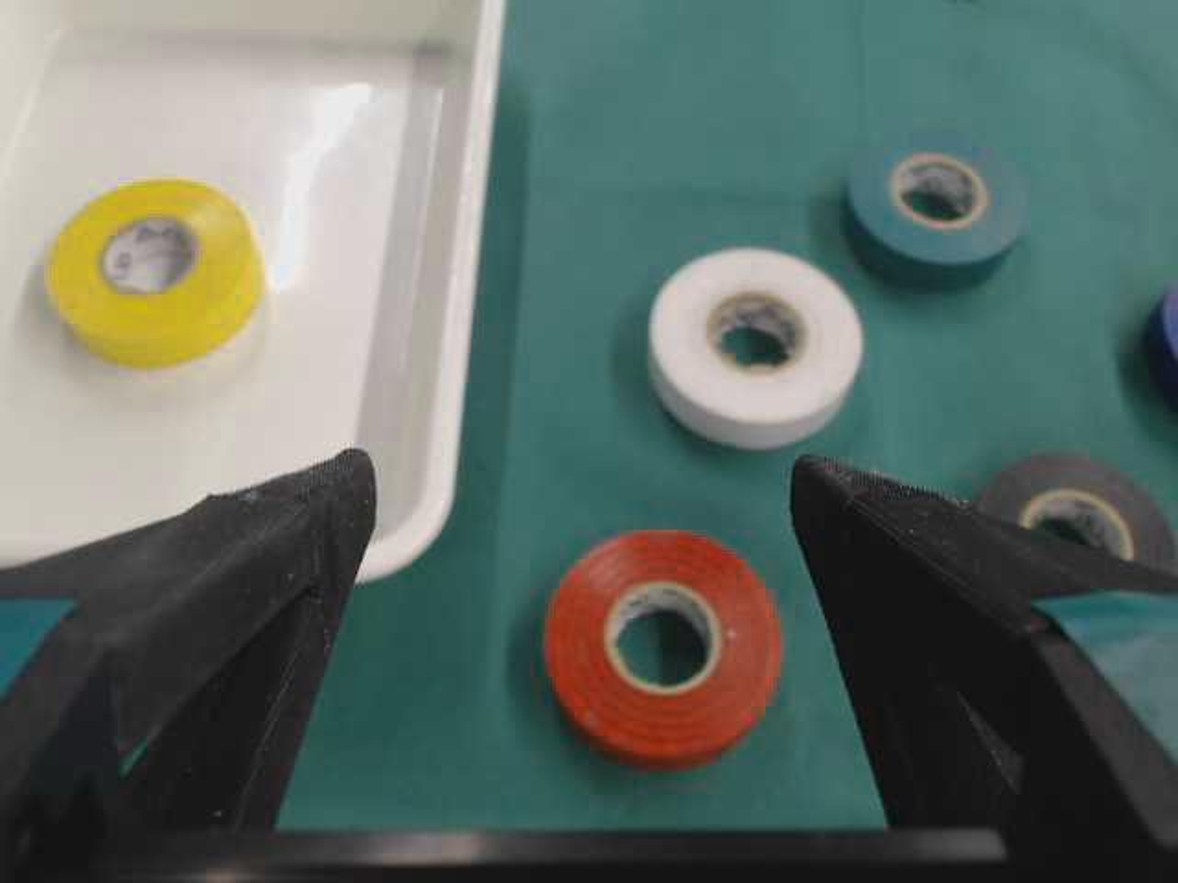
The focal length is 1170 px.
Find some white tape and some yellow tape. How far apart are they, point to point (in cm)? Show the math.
White tape: pixel (762, 400), depth ≈ 40.8 cm
Yellow tape: pixel (153, 276), depth ≈ 43.9 cm
Difference across the image ≈ 22.8 cm
Depth difference = 43.9 − 40.8 = 3.1 cm
Total distance = √(difference across the image² + depth difference²) = √(22.8² + 3.1²) = 23.0 cm
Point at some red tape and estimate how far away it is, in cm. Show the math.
Location: (656, 727)
Edges: (545, 650), (783, 650)
Span in the image = 783 − 545 = 238 px
Actual span ≈ 7.4 cm
Distance from the camera = focal length × actual span / span in the image = 1170 × 7.4 / 238 = 36.4 cm
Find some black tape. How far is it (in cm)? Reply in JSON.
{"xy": [1061, 495], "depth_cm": 39.2}
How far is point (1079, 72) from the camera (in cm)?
51.7
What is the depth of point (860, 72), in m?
0.52
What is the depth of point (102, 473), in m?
0.41
